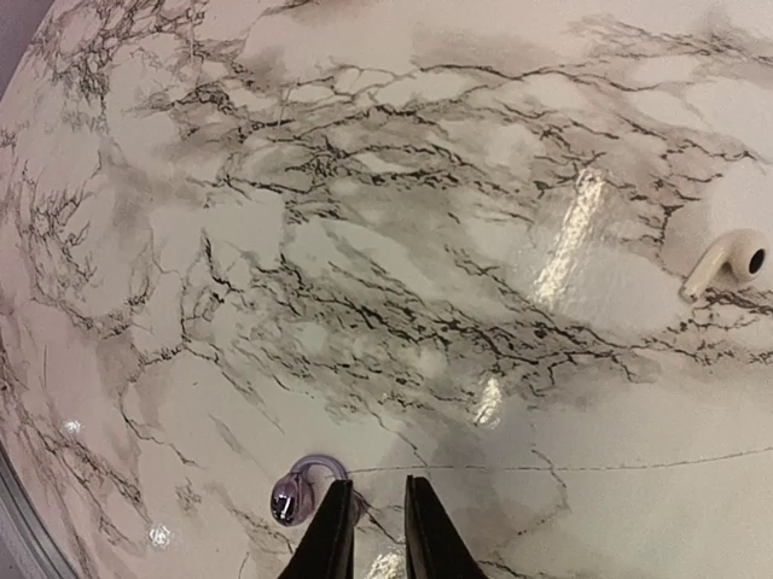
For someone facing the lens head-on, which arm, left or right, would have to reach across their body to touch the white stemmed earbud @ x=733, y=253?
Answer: Right.
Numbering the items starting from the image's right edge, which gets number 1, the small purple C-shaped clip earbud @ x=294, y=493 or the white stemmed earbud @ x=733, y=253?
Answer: The white stemmed earbud.
